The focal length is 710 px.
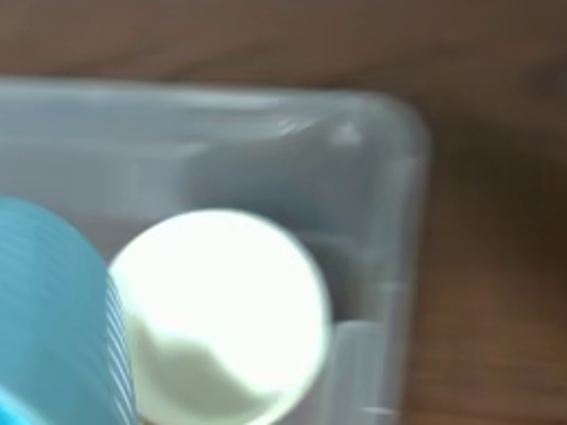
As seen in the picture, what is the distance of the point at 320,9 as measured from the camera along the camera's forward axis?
0.521 metres

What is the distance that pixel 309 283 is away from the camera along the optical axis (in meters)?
0.367

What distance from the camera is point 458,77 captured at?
1.605ft

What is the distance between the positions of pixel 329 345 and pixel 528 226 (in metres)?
0.156

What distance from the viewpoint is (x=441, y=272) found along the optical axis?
1.433ft

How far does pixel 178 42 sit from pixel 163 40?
12mm

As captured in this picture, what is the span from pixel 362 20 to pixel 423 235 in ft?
0.527

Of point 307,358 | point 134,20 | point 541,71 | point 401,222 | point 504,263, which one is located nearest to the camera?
point 401,222

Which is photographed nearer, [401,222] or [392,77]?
[401,222]

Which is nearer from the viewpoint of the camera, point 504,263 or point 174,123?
point 174,123

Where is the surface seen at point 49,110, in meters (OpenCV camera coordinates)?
(-0.123, -0.054, 0.364)

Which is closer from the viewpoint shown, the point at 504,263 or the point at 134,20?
the point at 504,263

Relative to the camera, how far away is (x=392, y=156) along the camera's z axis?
32.7 centimetres

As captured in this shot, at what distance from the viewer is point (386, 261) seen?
31.1 cm

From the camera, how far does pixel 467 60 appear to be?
0.494 m

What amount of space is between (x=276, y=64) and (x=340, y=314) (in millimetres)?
183

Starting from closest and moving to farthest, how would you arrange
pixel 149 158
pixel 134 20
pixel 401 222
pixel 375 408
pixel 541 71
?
pixel 375 408 → pixel 401 222 → pixel 149 158 → pixel 541 71 → pixel 134 20

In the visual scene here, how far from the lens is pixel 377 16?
0.514 meters

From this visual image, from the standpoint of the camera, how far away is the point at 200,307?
395mm

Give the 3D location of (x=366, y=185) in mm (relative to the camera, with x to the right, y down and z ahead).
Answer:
(41, -14, 389)

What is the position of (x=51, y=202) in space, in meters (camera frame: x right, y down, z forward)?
(-0.154, -0.008, 0.458)

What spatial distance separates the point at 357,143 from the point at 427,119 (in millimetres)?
136
